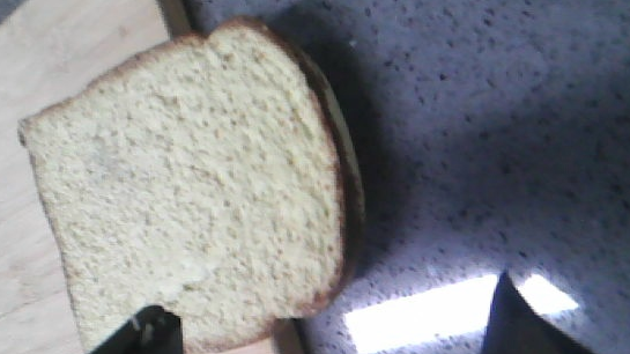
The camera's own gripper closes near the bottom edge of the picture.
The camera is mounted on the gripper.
**Question:** the move, not forward, that aims the claw at the bread? [centimetres]
**Answer:** left by 4.7 cm and up by 0.3 cm

**Question:** how far do the fingers have to go forward to get to the bread
[centimetres]
**Answer:** 9.5 cm

